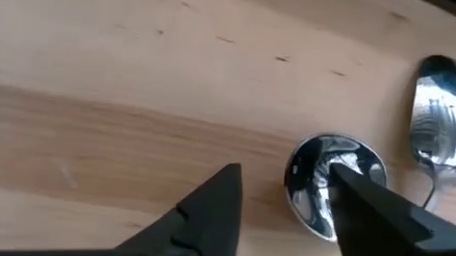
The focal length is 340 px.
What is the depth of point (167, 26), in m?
0.102
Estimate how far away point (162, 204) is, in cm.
10.4
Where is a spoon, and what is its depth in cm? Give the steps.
Pixel: (446, 125)
Edges: (445, 57), (445, 189)
Size in the image = 189 - 57 = 132 px
True size ≈ 5.3 cm
Depth = focal length · true size / size in the image = 340 · 5.3 / 132 = 13.7 cm
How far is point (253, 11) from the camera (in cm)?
11.1
